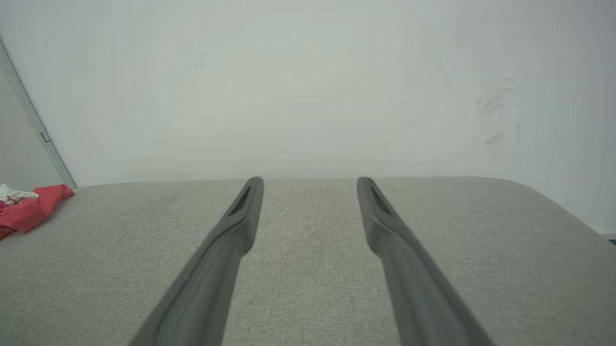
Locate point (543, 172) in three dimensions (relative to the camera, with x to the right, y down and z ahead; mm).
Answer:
(629, 4, 601)

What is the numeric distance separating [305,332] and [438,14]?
631mm

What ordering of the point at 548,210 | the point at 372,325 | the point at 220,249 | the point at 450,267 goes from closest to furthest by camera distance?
the point at 220,249 → the point at 372,325 → the point at 450,267 → the point at 548,210

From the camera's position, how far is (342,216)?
14.10 inches

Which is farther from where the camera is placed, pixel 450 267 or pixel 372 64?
pixel 372 64

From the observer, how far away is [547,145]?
1.874 ft

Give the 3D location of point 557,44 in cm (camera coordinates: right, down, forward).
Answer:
(54.7, -27.7, 48.1)

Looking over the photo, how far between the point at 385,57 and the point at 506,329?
21.03 inches

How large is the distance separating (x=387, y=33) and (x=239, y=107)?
0.411m

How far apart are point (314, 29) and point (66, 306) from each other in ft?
2.095

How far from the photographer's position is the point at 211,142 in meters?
0.704

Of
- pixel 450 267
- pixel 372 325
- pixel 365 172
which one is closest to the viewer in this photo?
pixel 372 325

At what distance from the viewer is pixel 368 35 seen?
53.1 centimetres

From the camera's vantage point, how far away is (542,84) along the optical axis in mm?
518

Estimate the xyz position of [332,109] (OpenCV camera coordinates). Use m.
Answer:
(0.065, -0.160, 0.613)

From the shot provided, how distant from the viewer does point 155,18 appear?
1.904 ft

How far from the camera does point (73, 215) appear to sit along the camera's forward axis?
0.438 m

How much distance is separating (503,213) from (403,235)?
0.385 metres

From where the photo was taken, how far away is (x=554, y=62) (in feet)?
1.626

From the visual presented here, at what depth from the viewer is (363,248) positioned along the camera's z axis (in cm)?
29.8

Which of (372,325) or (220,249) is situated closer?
(220,249)

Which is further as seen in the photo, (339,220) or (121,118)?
(121,118)

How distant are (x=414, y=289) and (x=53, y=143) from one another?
1213mm
